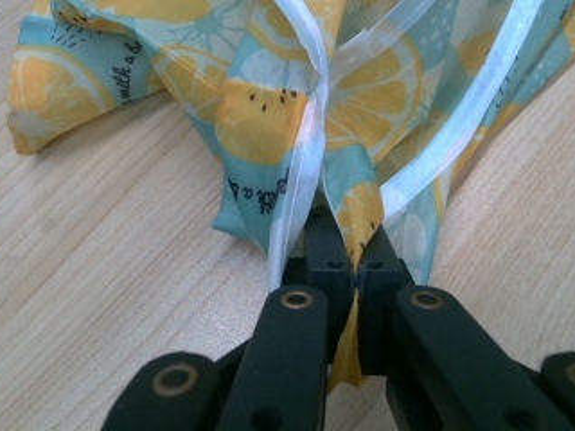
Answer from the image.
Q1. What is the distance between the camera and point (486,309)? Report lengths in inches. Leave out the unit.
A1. 4.3

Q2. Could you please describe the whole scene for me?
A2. A black gripper is pinching a thin, crumpled piece of patterned material over a pale wood-grain surface. The material is teal and yellow with a citrus fruit print and some dark lettering, and shiny whitish straps or ribbons lie across it.

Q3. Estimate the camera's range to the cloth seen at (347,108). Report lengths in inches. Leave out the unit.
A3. 4.3

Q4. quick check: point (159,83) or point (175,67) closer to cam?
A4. point (175,67)

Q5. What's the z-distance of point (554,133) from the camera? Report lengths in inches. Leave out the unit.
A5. 4.8

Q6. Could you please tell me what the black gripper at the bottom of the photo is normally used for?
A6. It is normally used for grasping and holding objects.

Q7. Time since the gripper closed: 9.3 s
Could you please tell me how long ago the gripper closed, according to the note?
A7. 9.3 seconds ago.

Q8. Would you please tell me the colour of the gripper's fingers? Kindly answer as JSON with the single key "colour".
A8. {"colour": "black"}

